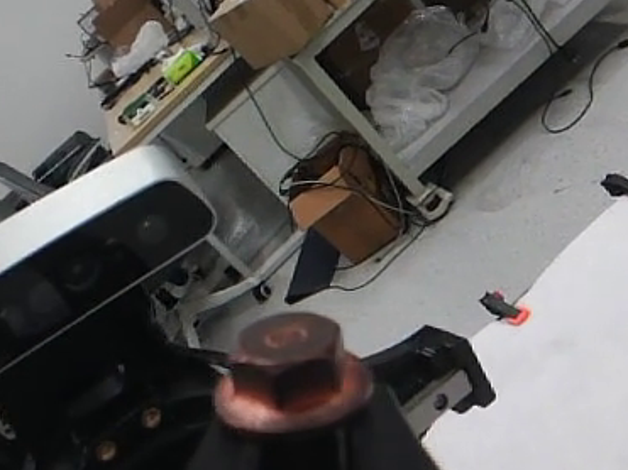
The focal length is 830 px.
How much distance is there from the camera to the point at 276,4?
2.056 meters

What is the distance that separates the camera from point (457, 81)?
2380 millimetres

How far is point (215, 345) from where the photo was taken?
2.852m

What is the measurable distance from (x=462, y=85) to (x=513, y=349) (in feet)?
5.801

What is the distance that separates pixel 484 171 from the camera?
7.688 ft

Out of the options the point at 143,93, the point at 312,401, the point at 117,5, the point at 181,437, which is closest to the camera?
the point at 312,401

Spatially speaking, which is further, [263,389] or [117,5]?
[117,5]

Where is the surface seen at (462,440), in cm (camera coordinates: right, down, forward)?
(11.9, 16.4, 66.8)

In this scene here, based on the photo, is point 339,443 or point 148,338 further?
point 148,338

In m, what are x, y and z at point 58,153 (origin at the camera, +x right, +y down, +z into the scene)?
(-1.119, -0.360, 3.585)

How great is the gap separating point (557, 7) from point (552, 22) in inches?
1.98

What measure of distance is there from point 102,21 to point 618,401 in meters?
3.153

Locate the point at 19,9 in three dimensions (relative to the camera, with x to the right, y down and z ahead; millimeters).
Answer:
(-1254, -962, 3471)

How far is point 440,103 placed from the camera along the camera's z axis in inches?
92.39

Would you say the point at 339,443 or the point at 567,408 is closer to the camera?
the point at 339,443

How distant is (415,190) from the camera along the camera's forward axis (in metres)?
2.349

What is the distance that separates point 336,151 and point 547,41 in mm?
669

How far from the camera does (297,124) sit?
8.744 feet

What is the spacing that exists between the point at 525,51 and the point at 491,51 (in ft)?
0.396

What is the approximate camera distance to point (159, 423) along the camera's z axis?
251 mm

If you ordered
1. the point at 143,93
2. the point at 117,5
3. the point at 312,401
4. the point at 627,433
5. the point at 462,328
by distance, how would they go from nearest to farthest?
the point at 312,401, the point at 627,433, the point at 462,328, the point at 143,93, the point at 117,5

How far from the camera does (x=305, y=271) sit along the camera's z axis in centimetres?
272.6

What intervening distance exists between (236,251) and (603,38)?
1525 millimetres
